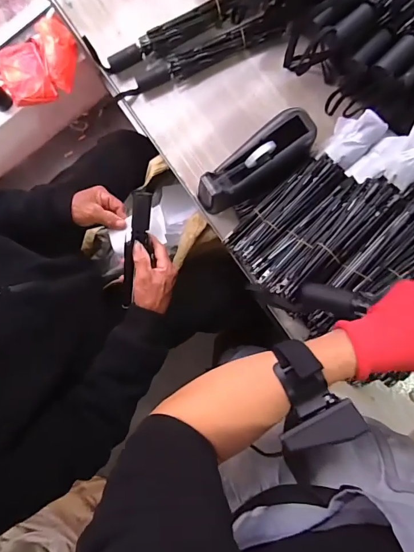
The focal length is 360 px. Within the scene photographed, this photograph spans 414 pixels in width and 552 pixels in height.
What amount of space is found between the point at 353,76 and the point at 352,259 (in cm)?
28.2

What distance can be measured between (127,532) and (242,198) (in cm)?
49.5

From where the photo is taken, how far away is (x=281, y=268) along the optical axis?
1.805 feet

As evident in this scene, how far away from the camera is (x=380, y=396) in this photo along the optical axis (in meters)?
0.639

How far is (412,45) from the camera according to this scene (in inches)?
20.77

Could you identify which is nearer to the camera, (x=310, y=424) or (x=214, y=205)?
(x=310, y=424)

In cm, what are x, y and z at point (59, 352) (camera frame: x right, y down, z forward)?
(-22.8, 11.6, 54.7)

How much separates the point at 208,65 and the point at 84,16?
269 mm

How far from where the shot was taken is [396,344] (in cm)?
32.2

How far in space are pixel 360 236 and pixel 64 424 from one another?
0.498 meters

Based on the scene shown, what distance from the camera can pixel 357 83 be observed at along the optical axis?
55.4 centimetres

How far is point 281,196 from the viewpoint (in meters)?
0.586

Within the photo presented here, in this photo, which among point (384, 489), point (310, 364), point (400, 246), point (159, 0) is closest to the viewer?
point (310, 364)

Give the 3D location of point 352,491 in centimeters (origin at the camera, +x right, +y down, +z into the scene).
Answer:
(10.0, 15.0, 27.4)

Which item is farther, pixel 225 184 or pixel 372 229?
pixel 225 184

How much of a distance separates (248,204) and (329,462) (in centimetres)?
39.2

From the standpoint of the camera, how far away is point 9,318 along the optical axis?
48.5 cm

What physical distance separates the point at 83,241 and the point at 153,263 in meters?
0.205

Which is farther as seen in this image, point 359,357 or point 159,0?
point 159,0

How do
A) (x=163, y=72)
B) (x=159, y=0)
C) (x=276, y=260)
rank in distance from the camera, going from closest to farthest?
(x=276, y=260)
(x=163, y=72)
(x=159, y=0)

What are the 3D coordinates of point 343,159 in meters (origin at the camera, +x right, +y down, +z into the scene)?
(0.196, -0.171, 0.544)

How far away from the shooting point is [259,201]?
24.04 inches

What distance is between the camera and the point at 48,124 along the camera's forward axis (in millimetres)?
1237
